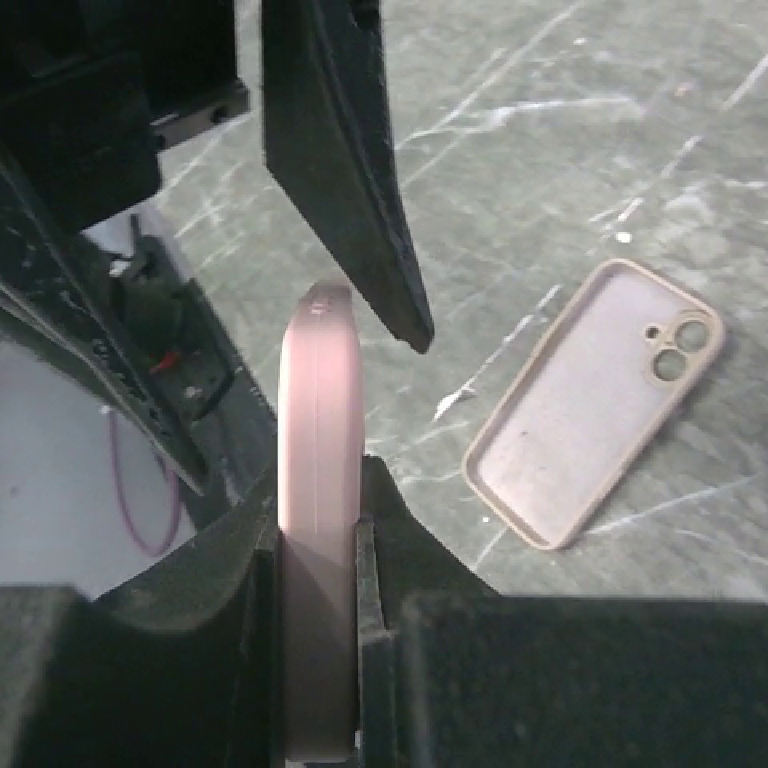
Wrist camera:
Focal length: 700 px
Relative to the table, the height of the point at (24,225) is 31.1 cm.
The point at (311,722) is 28.7 cm above the table.
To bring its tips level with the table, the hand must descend 25.2 cm.
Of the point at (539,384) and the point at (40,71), the point at (539,384) is lower.
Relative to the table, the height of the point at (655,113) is 0.0 cm.
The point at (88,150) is 29.0 cm above the table.
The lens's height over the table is 36.4 cm.
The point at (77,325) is 29.8 cm above the table.
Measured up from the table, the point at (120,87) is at 29.2 cm.
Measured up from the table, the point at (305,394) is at 29.1 cm.
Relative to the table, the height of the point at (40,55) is 30.9 cm.
